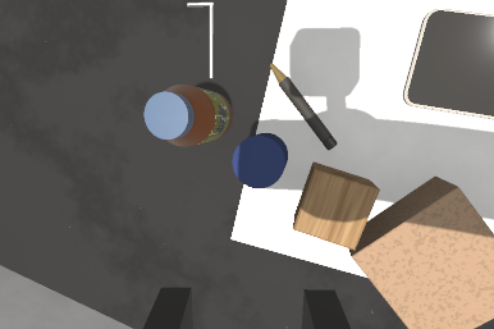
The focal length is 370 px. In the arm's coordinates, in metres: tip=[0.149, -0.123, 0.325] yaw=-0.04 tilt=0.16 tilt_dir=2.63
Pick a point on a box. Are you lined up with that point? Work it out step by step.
Box: at (439, 264)
Spot straight below the gripper: (288, 177)
Gap right in the picture ~ 0.120 m
Gap up in the picture ~ -0.055 m
Picture right, in the arm's axes = (cos(yaw), sin(yaw)) = (cos(-0.04), sin(-0.04)) = (0.999, -0.040)
Picture up, in the arm's axes = (-sin(yaw), cos(yaw)) = (0.040, 0.999)
Move = gap right * picture right + gap up * picture up = 0.120 * (0.999, -0.040) + (-0.055) * (0.040, 0.999) = (0.118, -0.060) m
Target = tip + move = (0.149, -0.123) + (0.118, -0.060) = (0.267, -0.183) m
Length of the move = sqrt(0.118**2 + (-0.060)**2) = 0.132 m
Lined up (within 0.02 m)? 0.132 >= 0.02, so no
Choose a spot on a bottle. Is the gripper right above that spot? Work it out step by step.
Bottle: at (188, 115)
Spot straight below the gripper: (288, 177)
Gap right in the picture ~ -0.061 m
Gap up in the picture ~ 0.056 m
Picture right, in the arm's axes = (cos(yaw), sin(yaw)) = (cos(-0.04), sin(-0.04)) = (0.999, -0.040)
Picture up, in the arm's axes = (-sin(yaw), cos(yaw)) = (0.040, 0.999)
Move = gap right * picture right + gap up * picture up = -0.061 * (0.999, -0.040) + 0.056 * (0.040, 0.999) = (-0.059, 0.058) m
Target = tip + move = (0.149, -0.123) + (-0.059, 0.058) = (0.090, -0.065) m
Length of the move = sqrt((-0.059)**2 + 0.058**2) = 0.083 m
Lined up (within 0.02 m)? 0.083 >= 0.02, so no
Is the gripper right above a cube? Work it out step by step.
Cube: at (334, 205)
Spot straight below the gripper: (288, 177)
Gap right in the picture ~ 0.039 m
Gap up in the picture ~ -0.012 m
Picture right, in the arm's axes = (cos(yaw), sin(yaw)) = (cos(-0.04), sin(-0.04)) = (0.999, -0.040)
Picture up, in the arm's axes = (-sin(yaw), cos(yaw)) = (0.040, 0.999)
Move = gap right * picture right + gap up * picture up = 0.039 * (0.999, -0.040) + (-0.012) * (0.040, 0.999) = (0.038, -0.014) m
Target = tip + move = (0.149, -0.123) + (0.038, -0.014) = (0.187, -0.137) m
Length of the move = sqrt(0.038**2 + (-0.014)**2) = 0.040 m
Lined up (within 0.02 m)? 0.040 >= 0.02, so no
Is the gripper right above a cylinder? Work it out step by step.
Cylinder: at (260, 160)
Spot straight below the gripper: (288, 177)
Gap right in the picture ~ -0.021 m
Gap up in the picture ~ 0.021 m
Picture right, in the arm's axes = (cos(yaw), sin(yaw)) = (cos(-0.04), sin(-0.04)) = (0.999, -0.040)
Picture up, in the arm's axes = (-sin(yaw), cos(yaw)) = (0.040, 0.999)
Move = gap right * picture right + gap up * picture up = -0.021 * (0.999, -0.040) + 0.021 * (0.040, 0.999) = (-0.020, 0.022) m
Target = tip + move = (0.149, -0.123) + (-0.020, 0.022) = (0.129, -0.101) m
Length of the move = sqrt((-0.020)**2 + 0.022**2) = 0.030 m
Lined up (within 0.02 m)? 0.030 >= 0.02, so no
